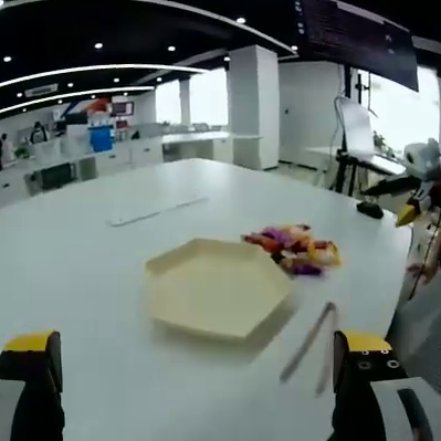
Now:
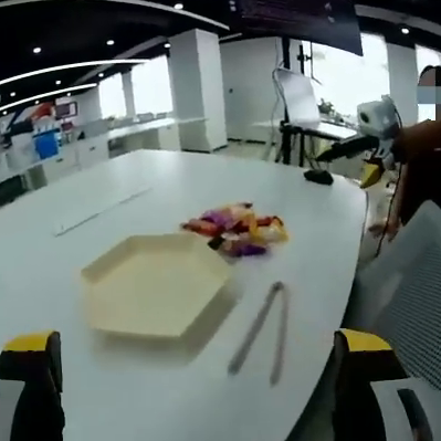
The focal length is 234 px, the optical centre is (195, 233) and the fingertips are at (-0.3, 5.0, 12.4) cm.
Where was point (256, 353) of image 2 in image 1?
[306, 364]
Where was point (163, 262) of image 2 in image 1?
[225, 268]
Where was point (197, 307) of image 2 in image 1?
[260, 314]
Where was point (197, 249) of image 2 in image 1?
[259, 260]
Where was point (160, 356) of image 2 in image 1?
[219, 355]
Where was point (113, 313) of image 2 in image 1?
[176, 307]
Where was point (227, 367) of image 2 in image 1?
[279, 374]
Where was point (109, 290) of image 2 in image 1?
[173, 285]
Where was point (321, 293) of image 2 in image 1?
[366, 318]
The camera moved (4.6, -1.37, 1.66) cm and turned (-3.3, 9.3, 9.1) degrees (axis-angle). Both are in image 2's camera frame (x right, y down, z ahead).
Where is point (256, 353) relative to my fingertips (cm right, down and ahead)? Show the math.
Same point in image 1: (306, 364)
Lens distortion: too large to triangulate
Depth by eye ≈ 22.7 cm
Right of the camera ≈ 6.7 cm
Down from the camera ≈ 13.1 cm
From the fingertips = (right, down, depth) - fingertips = (6.7, 13.1, 22.7) - (-0.3, 5.0, 12.4) = (7.0, 8.1, 10.3) cm
If I closed now, would that point be between the fingertips? no
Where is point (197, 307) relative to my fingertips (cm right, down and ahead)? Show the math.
Same point in image 1: (260, 314)
Lens distortion: too large to triangulate
Depth by eye ≈ 28.8 cm
Right of the camera ≈ 0.2 cm
Down from the camera ≈ 9.4 cm
From the fingertips = (right, down, depth) - fingertips = (0.2, 9.4, 28.8) - (-0.3, 5.0, 12.4) = (0.5, 4.4, 16.4) cm
If I closed now, would that point be between the fingertips? no
